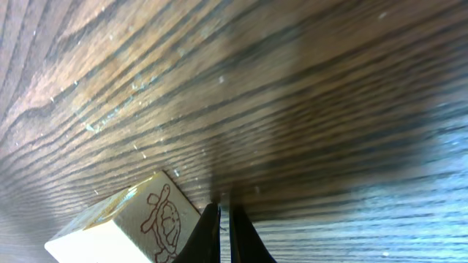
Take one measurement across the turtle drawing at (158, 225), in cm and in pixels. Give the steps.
Actual span ≈ 1.6 cm
Edges: (141, 231), (179, 219)
Span in pixels = sqrt((179 - 141)^2 + (231 - 219)^2) = 40 px
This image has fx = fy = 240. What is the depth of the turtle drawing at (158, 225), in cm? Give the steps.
Depth = focal length * actual span / span in pixels = 240 * 1.6 / 40 = 9.6 cm
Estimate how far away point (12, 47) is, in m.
0.105
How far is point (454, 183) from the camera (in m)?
0.059
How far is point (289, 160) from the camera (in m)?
0.075
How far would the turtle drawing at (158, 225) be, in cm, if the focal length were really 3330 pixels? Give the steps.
Depth = focal length * actual span / span in pixels = 3330 * 1.6 / 40 = 133.2 cm
